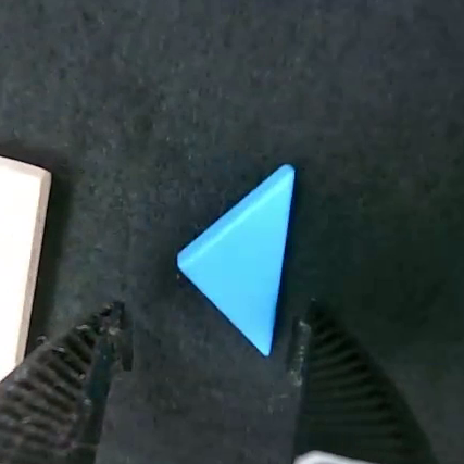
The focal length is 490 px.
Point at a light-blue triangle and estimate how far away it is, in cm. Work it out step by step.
Pixel: (233, 261)
Edges: (186, 247), (283, 261)
Size in pixels = sqrt((283 - 186)^2 + (261 - 247)^2) = 98 px
Real size ≈ 2.4 cm
Distance from the camera = focal length * real size / size in pixels = 490 * 2.4 / 98 = 12.0 cm
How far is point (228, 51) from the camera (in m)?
0.109
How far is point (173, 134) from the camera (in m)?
0.116
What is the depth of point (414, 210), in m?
0.121
